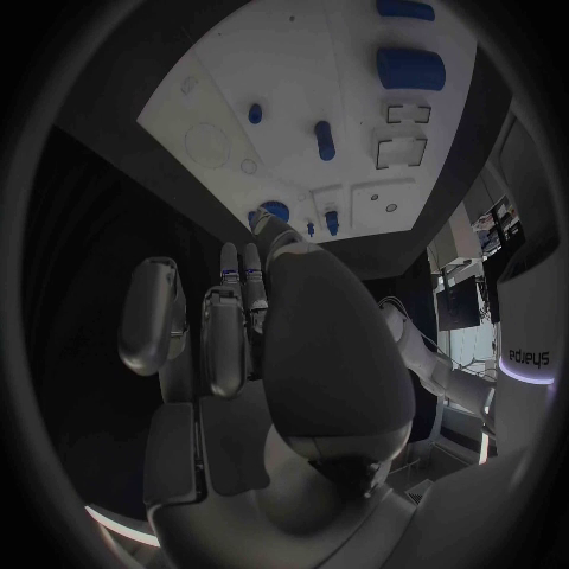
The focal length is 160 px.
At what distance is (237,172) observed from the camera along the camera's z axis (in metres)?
0.207

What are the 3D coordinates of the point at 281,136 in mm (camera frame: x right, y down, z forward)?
(1, -135, 153)

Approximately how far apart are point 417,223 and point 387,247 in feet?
0.402

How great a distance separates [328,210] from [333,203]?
0.017 m

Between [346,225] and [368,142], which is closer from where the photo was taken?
[368,142]

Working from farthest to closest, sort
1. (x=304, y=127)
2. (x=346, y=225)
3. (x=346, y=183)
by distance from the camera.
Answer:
(x=346, y=225)
(x=346, y=183)
(x=304, y=127)

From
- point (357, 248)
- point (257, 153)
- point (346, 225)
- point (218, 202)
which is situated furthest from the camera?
point (357, 248)

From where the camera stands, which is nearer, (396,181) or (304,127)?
(304,127)

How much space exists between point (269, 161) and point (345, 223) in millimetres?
197

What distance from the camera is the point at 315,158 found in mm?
183

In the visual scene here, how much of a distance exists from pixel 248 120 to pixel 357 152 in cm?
14.2

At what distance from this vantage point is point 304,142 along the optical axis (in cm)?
15.9

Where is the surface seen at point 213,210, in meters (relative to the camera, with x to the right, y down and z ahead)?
(-0.130, -0.116, 0.284)

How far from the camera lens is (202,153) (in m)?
0.170

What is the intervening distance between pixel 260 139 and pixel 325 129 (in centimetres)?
7.5

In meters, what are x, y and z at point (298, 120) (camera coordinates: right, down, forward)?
(0.018, -0.137, 0.133)

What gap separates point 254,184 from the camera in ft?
0.752

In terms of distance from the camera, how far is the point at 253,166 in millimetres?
200

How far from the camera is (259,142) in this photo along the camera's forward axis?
0.161 m

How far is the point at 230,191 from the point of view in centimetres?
24.0

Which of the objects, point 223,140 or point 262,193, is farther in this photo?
point 262,193

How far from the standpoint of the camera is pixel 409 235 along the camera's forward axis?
33.9 centimetres

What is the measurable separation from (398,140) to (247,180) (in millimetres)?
213
